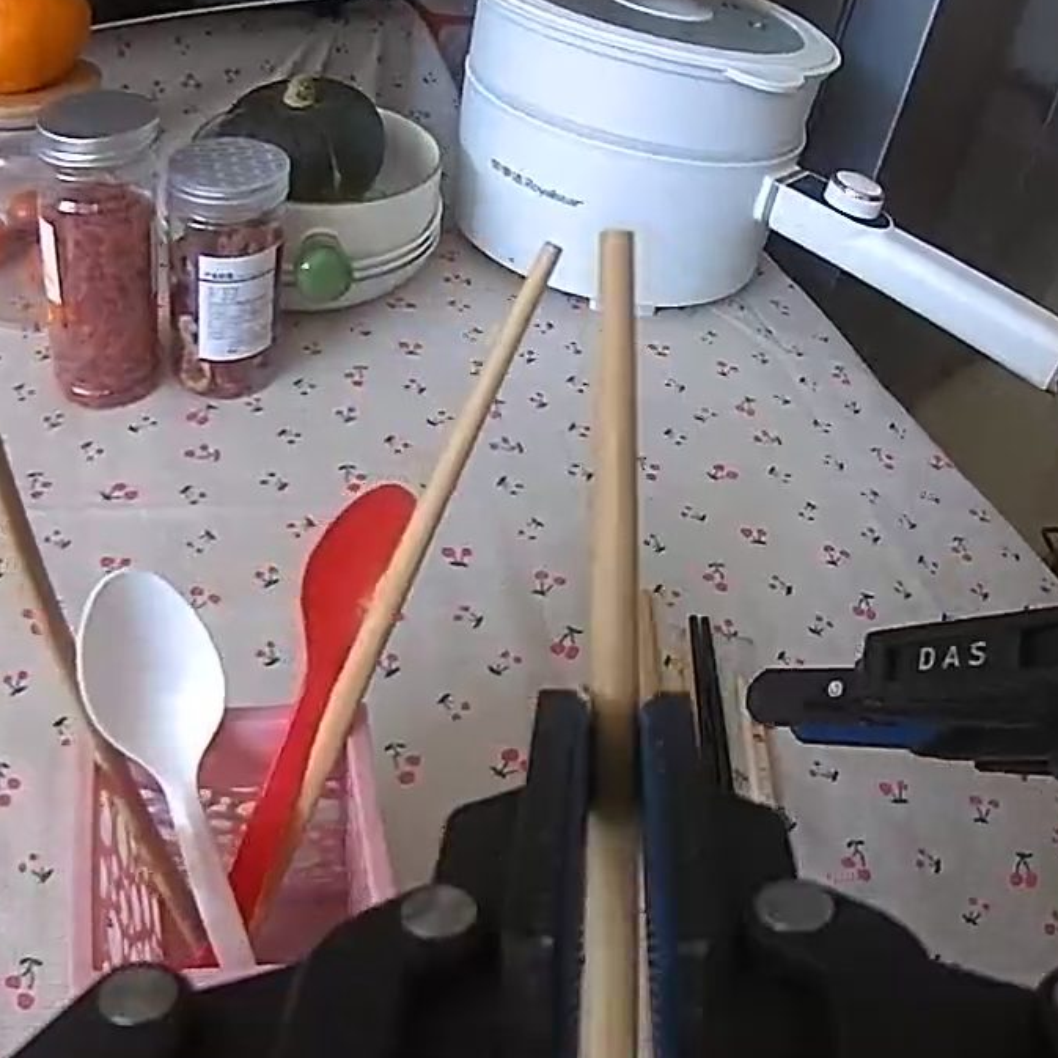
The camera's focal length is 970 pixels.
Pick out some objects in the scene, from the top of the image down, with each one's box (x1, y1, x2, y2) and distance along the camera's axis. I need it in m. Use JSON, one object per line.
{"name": "dark green pumpkin", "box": [206, 74, 387, 203], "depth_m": 0.491}
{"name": "glass jar", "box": [35, 90, 160, 407], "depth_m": 0.345}
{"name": "glass jar", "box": [163, 138, 291, 398], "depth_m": 0.389}
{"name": "red spoon", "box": [233, 483, 417, 921], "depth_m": 0.225}
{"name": "white spoon", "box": [77, 568, 256, 968], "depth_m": 0.205}
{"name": "pink plastic basket", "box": [72, 706, 396, 990], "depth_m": 0.191}

